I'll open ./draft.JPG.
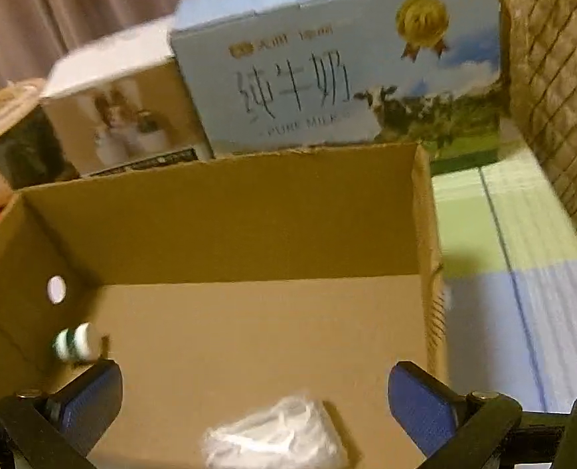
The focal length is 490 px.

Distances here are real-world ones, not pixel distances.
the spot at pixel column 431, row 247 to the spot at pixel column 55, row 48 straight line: 1.429 m
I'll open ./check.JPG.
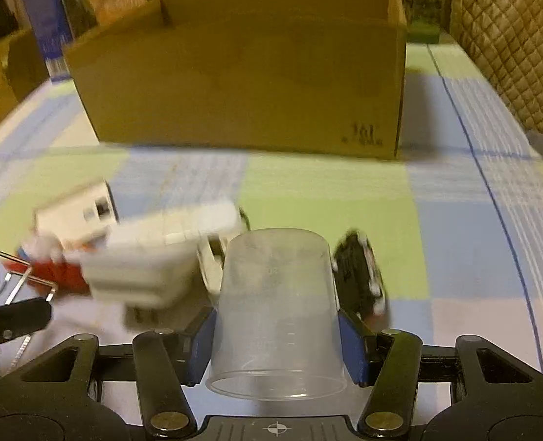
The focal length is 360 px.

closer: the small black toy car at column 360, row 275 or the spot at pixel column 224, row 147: The small black toy car at column 360, row 275
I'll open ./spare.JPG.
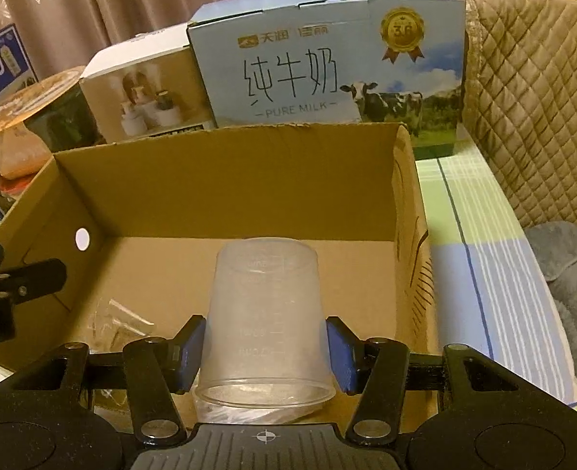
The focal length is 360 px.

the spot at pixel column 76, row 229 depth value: 0.349 m
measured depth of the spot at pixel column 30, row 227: 0.281 m
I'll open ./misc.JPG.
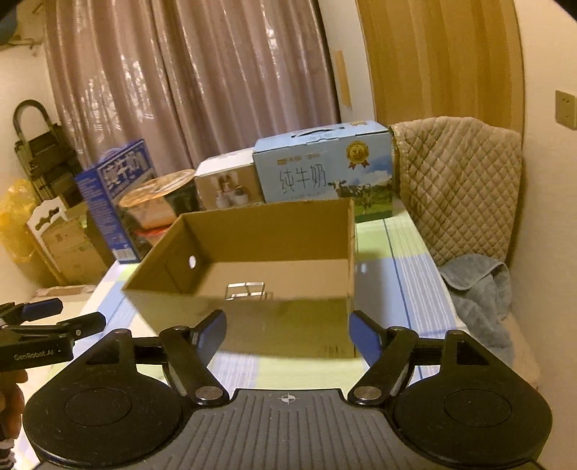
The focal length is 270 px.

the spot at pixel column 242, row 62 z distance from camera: 1.159 m
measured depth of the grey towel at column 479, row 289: 0.609 m
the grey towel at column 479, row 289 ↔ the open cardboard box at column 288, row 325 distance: 0.611 m
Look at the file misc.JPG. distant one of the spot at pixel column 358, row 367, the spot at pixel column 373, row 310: The spot at pixel column 373, row 310
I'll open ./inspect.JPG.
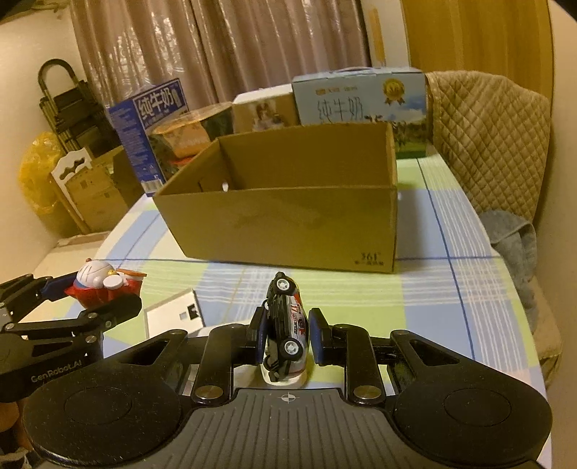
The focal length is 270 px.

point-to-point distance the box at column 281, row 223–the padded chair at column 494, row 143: 0.645 m
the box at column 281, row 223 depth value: 0.324 m
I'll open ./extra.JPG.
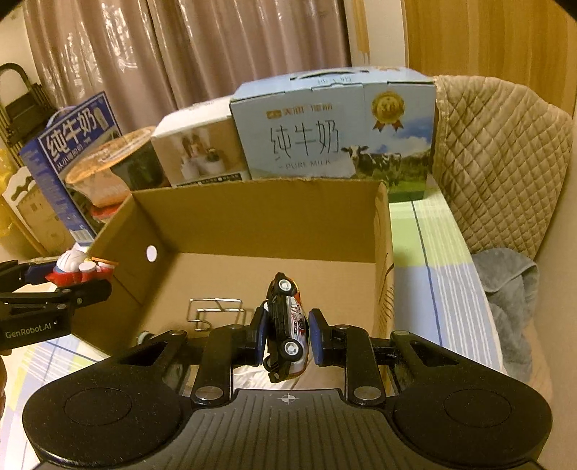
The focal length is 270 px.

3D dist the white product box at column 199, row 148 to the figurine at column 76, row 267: 0.242 m
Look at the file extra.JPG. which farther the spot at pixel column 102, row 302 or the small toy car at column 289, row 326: The spot at pixel column 102, row 302
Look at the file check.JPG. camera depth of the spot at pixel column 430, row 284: 0.228 m
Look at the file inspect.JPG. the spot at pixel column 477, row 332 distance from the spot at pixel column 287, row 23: 1.539 m
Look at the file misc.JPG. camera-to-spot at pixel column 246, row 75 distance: 1.201 m
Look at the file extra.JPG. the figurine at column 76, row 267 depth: 0.178 m
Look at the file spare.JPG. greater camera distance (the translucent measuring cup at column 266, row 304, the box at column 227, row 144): The box
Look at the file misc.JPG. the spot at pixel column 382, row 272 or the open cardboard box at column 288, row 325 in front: The open cardboard box at column 288, row 325
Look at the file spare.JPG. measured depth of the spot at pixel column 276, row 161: 0.286 m
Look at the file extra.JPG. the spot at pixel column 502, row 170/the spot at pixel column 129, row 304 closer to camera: The spot at pixel column 129, row 304
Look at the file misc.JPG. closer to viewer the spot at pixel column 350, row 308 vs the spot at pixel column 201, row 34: The spot at pixel column 350, row 308
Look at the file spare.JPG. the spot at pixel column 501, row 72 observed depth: 0.407 m
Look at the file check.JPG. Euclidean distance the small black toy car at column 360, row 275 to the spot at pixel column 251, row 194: 0.137 m
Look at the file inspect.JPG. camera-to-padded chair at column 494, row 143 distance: 0.523 m
